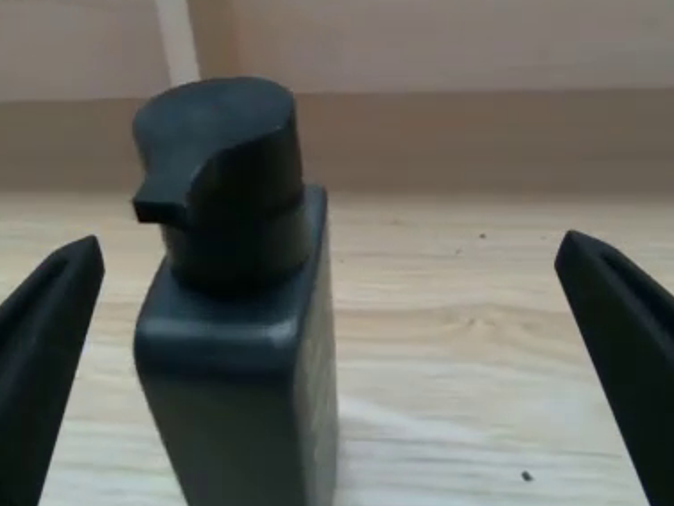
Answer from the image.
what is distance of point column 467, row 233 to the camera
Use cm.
28.3cm
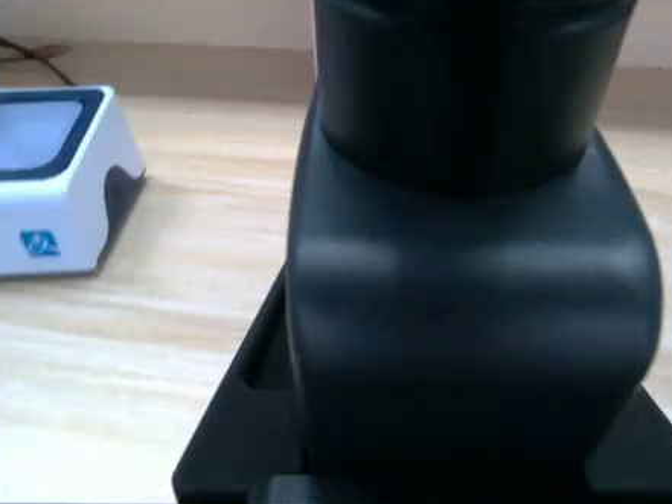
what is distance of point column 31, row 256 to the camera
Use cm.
28.3cm
